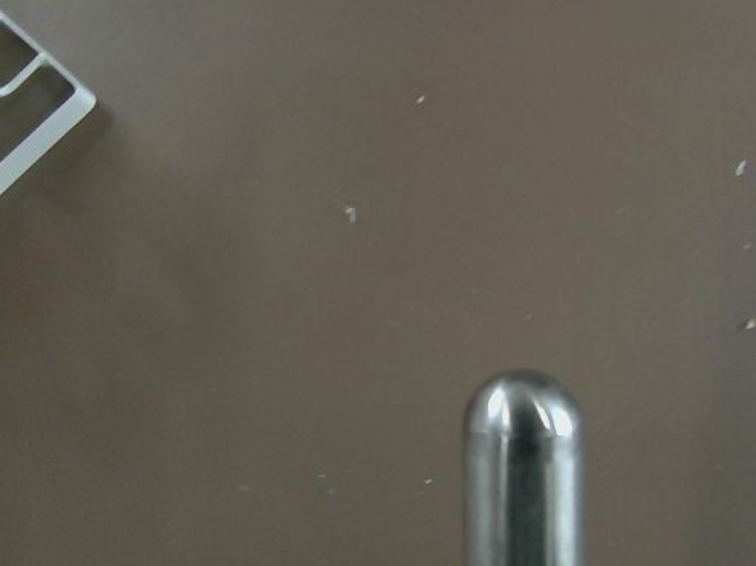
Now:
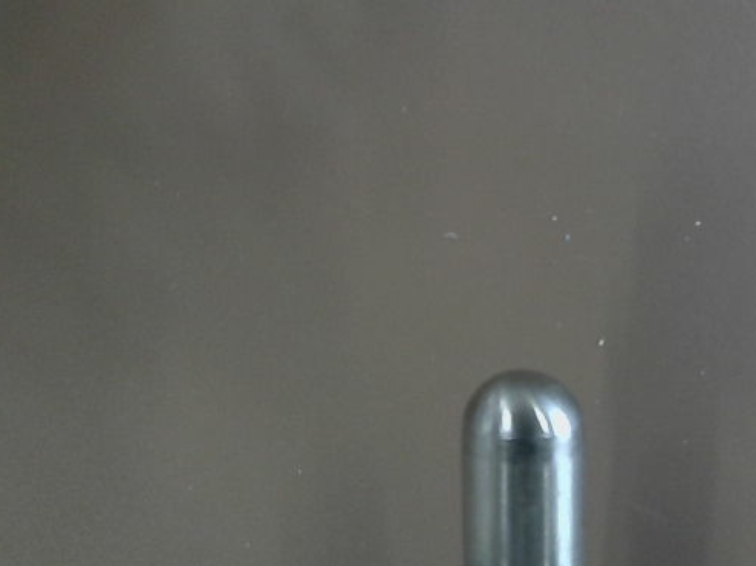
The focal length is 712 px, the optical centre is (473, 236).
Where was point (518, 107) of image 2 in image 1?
[295, 392]
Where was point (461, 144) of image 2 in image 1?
[251, 419]
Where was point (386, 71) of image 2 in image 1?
[201, 363]
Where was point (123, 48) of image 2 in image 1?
[10, 341]
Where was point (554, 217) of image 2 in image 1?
[316, 477]
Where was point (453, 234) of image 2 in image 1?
[240, 489]
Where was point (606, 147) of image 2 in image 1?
[358, 423]
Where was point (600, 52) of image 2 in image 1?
[357, 352]
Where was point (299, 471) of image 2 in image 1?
out of view
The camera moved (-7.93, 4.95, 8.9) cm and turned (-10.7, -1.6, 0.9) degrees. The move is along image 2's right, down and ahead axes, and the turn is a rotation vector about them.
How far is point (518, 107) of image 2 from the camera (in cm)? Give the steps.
Same point in image 1: (295, 392)
Lens distortion: small
Corrected for the turn = (295, 392) rotated by (10.7, 1.6, -0.9) degrees = (321, 259)
Parallax in x = 321 - 518 = -197 px
Pixels from centre = 321 - 473 = -152 px
Depth = (focal length * move right - pixels from centre * move ahead) / parallax = (712 * (-7.93) - (-152) * 8.9) / (-197) = (-5646.16 - (-1352.8)) / (-197) = -4293.36 / (-197) = 21.8 cm
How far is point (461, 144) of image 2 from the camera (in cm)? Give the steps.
Same point in image 1: (251, 419)
Lens distortion: small
Corrected for the turn = (251, 419) rotated by (10.7, 1.6, -0.9) degrees = (281, 284)
Parallax in x = 281 - 461 = -180 px
Pixels from centre = 281 - 473 = -192 px
Depth = (focal length * move right - pixels from centre * move ahead) / parallax = (712 * (-7.93) - (-192) * 8.9) / (-180) = (-5646.16 - (-1708.8)) / (-180) = -3937.36 / (-180) = 21.9 cm
